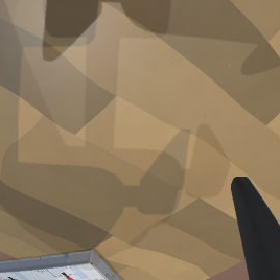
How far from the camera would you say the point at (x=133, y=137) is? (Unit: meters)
I'd say 0.203 m.
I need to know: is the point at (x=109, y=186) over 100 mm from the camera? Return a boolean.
True
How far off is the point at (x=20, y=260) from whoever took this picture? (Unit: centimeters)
Roughly 30.6 cm from the viewpoint.
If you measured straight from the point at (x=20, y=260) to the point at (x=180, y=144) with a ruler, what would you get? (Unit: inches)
Around 8.4 in, point to point.
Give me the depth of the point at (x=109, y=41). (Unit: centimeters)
16.2 cm.
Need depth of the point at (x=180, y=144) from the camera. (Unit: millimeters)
Depth: 207 mm.
